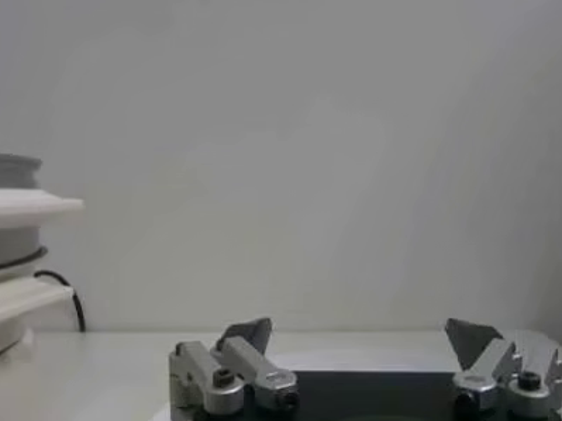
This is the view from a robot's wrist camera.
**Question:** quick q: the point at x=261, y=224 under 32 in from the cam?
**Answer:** Yes

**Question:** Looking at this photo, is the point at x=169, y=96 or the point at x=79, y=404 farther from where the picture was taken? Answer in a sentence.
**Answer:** Of the point at x=169, y=96 and the point at x=79, y=404, the one with the larger depth is the point at x=169, y=96.

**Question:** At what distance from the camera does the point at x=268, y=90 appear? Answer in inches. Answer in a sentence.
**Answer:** Relative to the camera, the point at x=268, y=90 sits at a depth of 24.6 in.

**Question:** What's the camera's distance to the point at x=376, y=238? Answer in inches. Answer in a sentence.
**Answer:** Measured from the camera, the point at x=376, y=238 is 24.5 in away.

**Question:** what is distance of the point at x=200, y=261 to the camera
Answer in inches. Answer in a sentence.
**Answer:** The camera is separated from the point at x=200, y=261 by 25.6 in.

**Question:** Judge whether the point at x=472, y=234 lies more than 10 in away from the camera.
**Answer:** Yes

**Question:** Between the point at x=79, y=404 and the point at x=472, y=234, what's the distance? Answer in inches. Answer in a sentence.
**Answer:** Measured point to point, the point at x=79, y=404 and the point at x=472, y=234 are 19.7 in apart.

